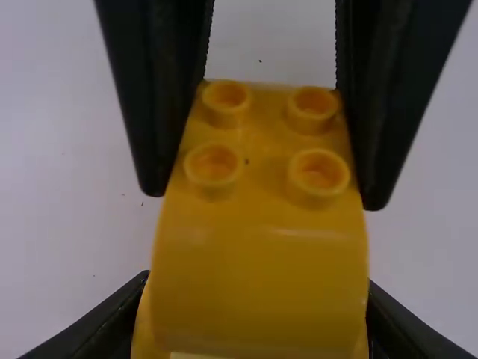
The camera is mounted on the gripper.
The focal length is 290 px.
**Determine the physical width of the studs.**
About 1.0 cm.

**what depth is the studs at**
Around 5.0 cm.

